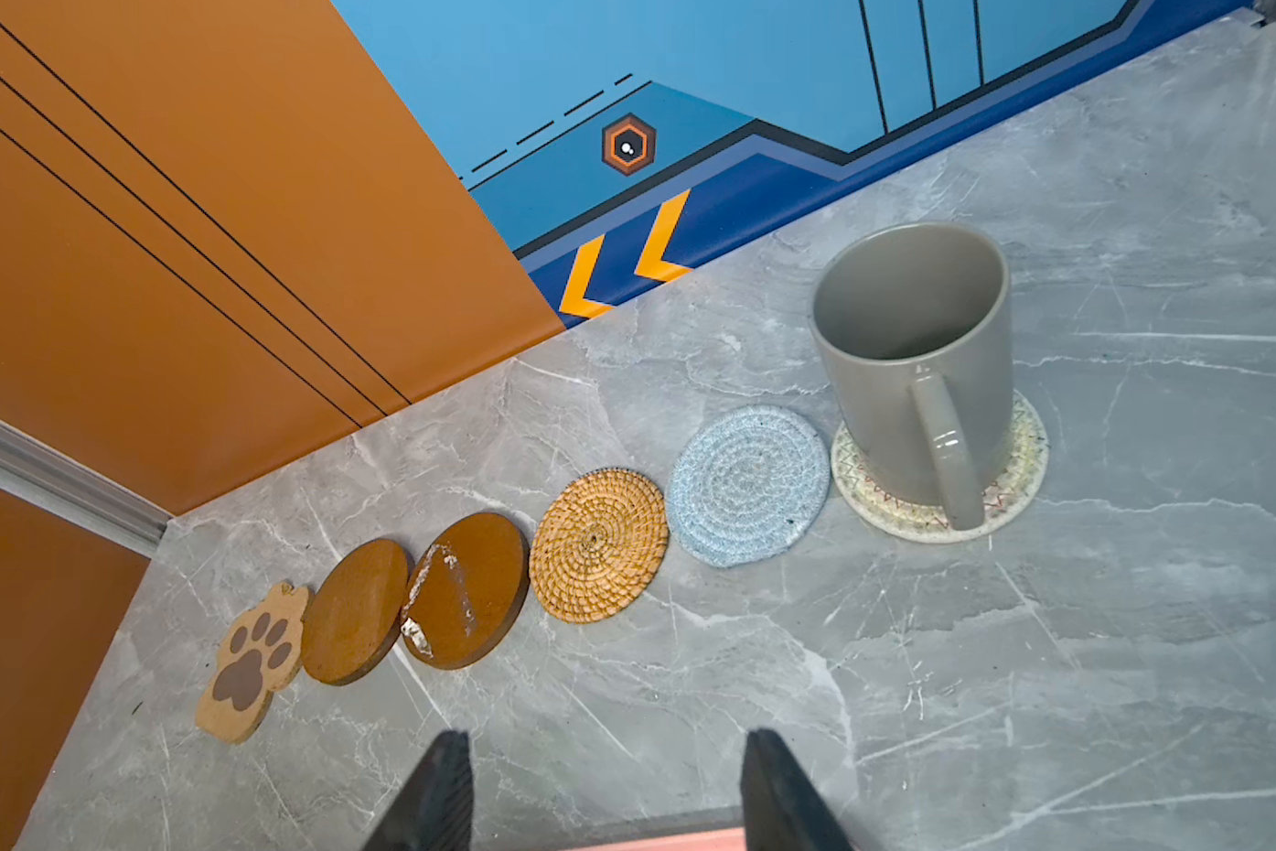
Input: How wide must the gripper open to fit around the grey mug @ <914, 291>?
Output: Around 7.5 cm, I'd say.
Input: From the camera, how far is the grey mug @ <914, 291>?
Output: Roughly 29.7 cm from the viewpoint.
Input: I'd like the real length of the grey mug @ <914, 291>, please.
Output: I make the grey mug @ <914, 291> about 12.9 cm.
